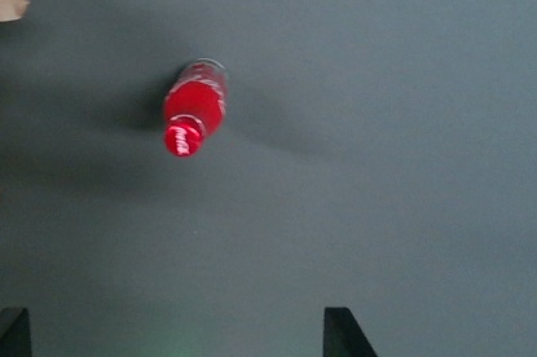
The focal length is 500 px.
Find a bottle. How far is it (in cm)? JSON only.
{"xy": [194, 101], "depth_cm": 40.6}
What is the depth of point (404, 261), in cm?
59.9
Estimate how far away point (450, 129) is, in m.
0.539
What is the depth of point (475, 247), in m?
0.586
